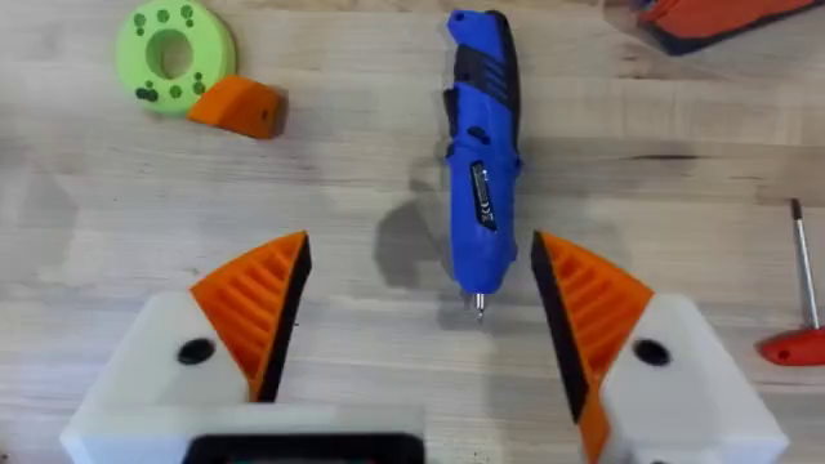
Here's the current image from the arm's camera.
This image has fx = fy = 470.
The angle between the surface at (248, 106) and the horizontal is 87°.
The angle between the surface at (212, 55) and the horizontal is 0°.
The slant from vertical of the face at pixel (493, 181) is 72°.
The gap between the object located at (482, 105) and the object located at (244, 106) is 5 inches.
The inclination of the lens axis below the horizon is 83°.
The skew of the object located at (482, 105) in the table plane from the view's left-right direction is 89°.
